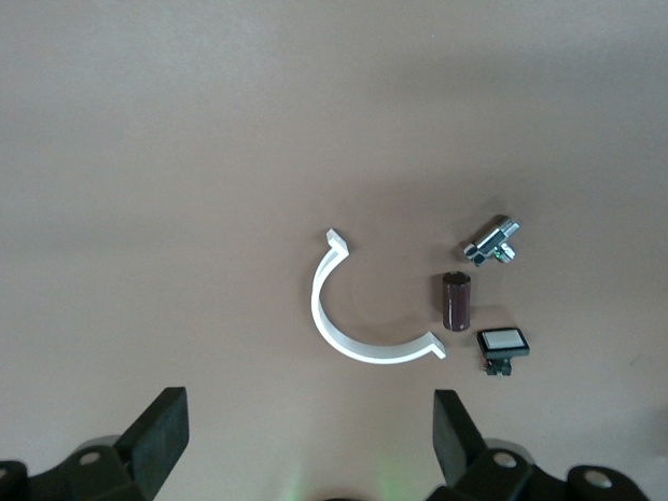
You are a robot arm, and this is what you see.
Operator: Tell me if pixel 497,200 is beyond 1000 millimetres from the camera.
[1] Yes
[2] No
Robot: 2
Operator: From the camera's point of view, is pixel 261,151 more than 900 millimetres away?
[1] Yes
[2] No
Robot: 2
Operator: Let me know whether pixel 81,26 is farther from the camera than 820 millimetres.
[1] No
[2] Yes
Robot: 1
